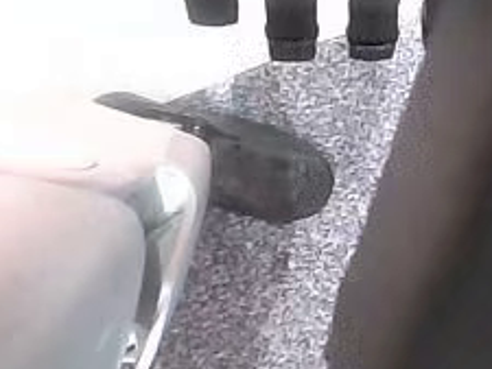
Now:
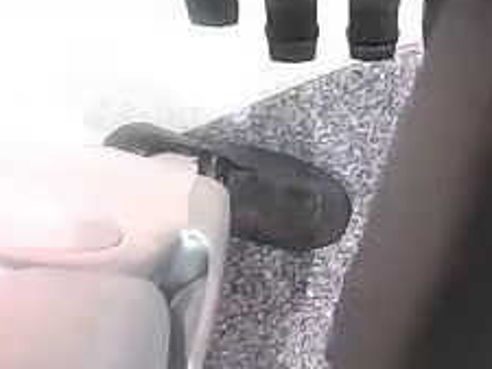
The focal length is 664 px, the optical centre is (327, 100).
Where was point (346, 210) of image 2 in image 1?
[328, 181]
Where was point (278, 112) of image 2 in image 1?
[262, 83]
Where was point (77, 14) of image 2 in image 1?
out of view
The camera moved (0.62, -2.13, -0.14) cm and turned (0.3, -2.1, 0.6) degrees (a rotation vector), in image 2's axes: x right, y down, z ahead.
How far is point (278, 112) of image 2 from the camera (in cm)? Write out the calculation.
Same point in image 1: (262, 83)
Lens distortion: small
Corrected for the turn = (262, 83) rotated by (-0.3, 2.1, -0.6) degrees = (286, 87)
Shift in y = 87 - 112 = -25 px
Pixels from centre = 87 - 100 = -13 px
Depth = (focal length * move down - pixels from centre * move ahead) / shift = (664 * (-2.13) - (-13) * (-0.14)) / (-25) = (-1414.32 - 1.82) / (-25) = -1416.14 / (-25) = 56.6 cm
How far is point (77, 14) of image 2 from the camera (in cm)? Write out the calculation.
Same point in image 1: out of view, so can't triangulate
Depth by eye ≈ 54.4 cm
